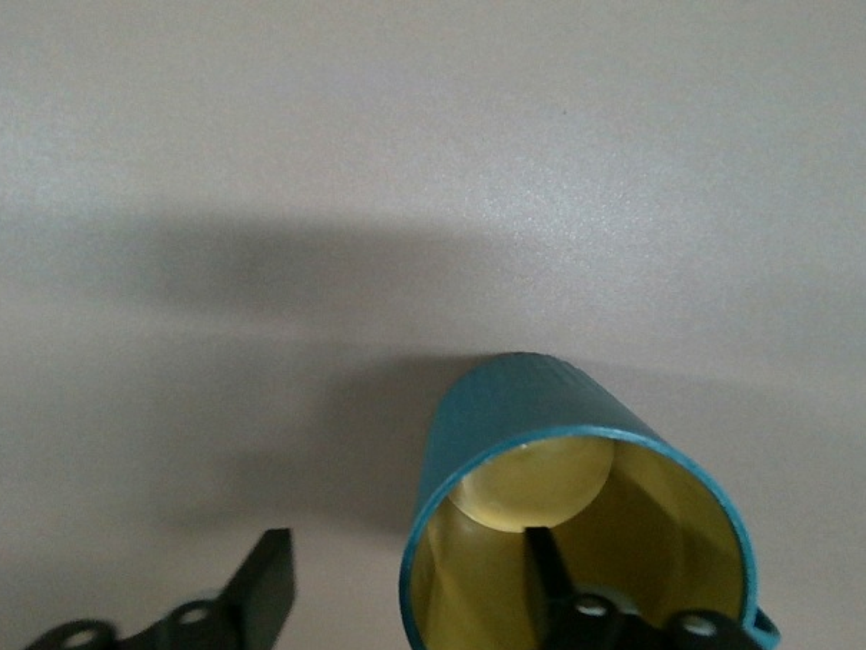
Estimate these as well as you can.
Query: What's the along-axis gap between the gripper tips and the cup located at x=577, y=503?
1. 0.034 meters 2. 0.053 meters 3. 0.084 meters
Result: 2. 0.053 meters
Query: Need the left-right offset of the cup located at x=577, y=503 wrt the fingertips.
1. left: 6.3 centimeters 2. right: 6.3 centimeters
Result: 2. right: 6.3 centimeters
